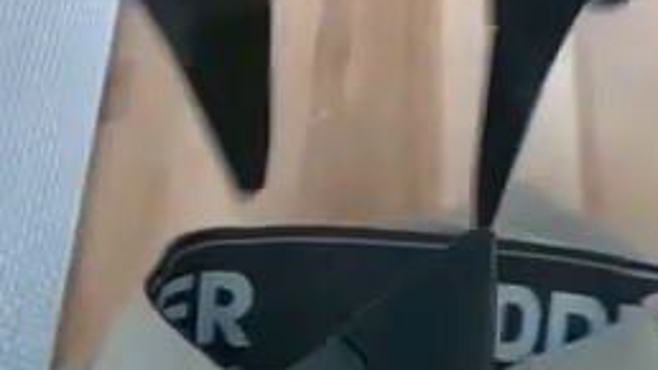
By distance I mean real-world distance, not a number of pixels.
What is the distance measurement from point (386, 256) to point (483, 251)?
0.137 m

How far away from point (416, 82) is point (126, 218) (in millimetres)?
120

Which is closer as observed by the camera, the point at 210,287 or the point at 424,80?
the point at 210,287

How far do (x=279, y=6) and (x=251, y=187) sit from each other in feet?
0.477

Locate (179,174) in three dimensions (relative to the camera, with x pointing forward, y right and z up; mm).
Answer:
(336, -54, 4)

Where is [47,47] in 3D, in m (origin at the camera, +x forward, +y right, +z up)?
(0.326, -0.099, 0.051)

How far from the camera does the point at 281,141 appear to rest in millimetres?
326

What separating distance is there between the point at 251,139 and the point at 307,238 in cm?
3.2

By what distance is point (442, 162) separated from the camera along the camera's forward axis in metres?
0.298

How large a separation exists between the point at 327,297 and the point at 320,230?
0.73 inches

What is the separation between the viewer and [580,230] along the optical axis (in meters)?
0.267

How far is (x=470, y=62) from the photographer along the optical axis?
31.4 cm

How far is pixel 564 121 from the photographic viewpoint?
0.288m

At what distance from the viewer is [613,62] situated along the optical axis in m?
0.292

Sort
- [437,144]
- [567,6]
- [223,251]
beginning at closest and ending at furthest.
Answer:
1. [567,6]
2. [223,251]
3. [437,144]

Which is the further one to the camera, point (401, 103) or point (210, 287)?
point (401, 103)

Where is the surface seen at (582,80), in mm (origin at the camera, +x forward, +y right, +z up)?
(293, 93, 38)

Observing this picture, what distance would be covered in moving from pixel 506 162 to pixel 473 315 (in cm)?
11.3

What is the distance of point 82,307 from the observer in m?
0.324

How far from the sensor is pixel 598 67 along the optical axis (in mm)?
293

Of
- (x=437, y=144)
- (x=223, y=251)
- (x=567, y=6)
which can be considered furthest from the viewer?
(x=437, y=144)

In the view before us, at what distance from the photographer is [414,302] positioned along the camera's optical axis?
0.081 m
